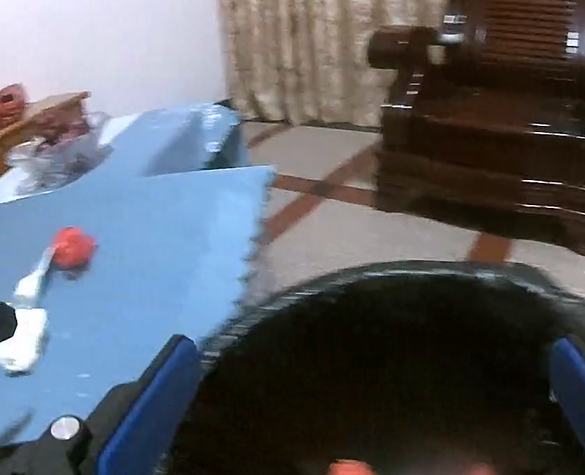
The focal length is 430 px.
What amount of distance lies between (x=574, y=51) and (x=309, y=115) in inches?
61.02

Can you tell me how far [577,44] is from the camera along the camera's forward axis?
1231mm

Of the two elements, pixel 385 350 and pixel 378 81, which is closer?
pixel 385 350

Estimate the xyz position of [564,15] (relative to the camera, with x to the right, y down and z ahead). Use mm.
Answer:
(1007, -866, 1229)

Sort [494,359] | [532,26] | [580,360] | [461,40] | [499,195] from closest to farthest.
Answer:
[580,360], [494,359], [499,195], [532,26], [461,40]

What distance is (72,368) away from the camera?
356 millimetres

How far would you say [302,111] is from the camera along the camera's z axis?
8.163 feet

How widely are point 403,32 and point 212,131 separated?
654 mm

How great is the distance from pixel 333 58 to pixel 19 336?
7.203 feet

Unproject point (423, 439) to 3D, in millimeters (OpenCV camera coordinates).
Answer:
(120, 200, 372)

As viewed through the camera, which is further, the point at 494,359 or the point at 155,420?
the point at 494,359

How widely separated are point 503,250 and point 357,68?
4.647 ft

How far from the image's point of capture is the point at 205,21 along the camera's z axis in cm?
243.0

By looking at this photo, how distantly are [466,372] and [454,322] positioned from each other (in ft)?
0.17

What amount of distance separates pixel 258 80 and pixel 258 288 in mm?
2310

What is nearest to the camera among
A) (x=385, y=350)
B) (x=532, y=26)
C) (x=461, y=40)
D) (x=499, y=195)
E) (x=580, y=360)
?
(x=580, y=360)

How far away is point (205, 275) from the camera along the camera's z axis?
17.97 inches

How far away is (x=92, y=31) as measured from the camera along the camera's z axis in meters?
1.86

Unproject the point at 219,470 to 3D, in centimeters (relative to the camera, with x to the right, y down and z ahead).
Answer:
(-6.3, 17.5, 28.7)

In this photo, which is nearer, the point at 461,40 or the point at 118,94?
the point at 461,40

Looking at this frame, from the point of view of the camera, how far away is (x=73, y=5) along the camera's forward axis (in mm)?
1717

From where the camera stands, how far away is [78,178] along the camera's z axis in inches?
32.73

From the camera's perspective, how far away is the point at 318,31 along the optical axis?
2169 millimetres
